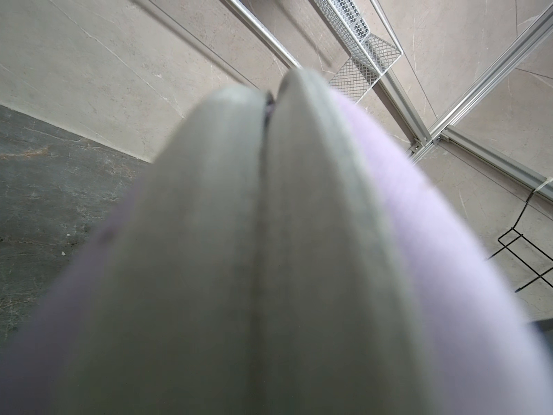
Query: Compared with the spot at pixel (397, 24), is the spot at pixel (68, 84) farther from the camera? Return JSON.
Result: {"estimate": false}
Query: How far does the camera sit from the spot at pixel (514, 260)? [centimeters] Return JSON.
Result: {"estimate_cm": 54.3}
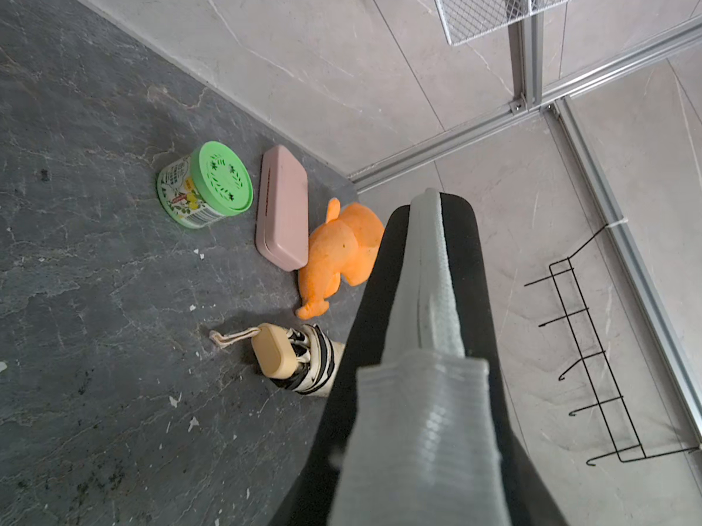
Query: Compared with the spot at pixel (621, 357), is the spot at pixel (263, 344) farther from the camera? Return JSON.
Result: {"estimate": false}
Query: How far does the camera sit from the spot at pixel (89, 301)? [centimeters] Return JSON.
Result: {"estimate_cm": 31.2}
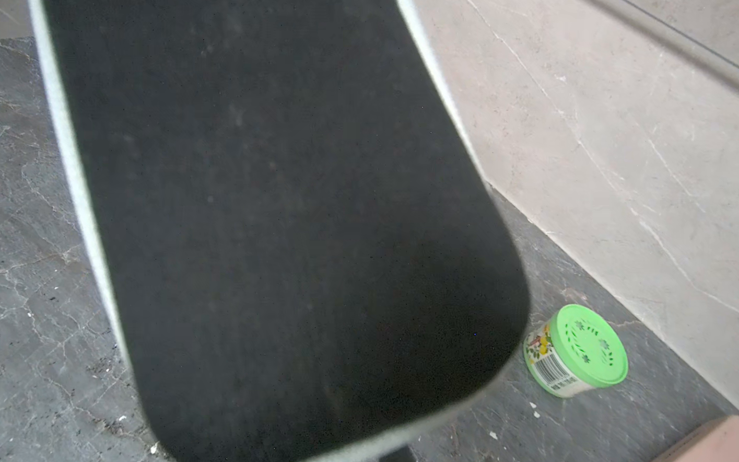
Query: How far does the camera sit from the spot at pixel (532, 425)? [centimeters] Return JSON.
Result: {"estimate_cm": 30.6}
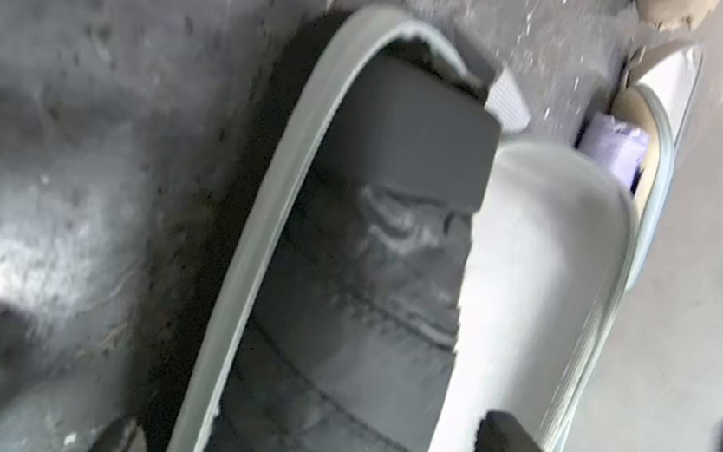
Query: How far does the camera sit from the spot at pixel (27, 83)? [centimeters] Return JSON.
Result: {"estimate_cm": 7.6}
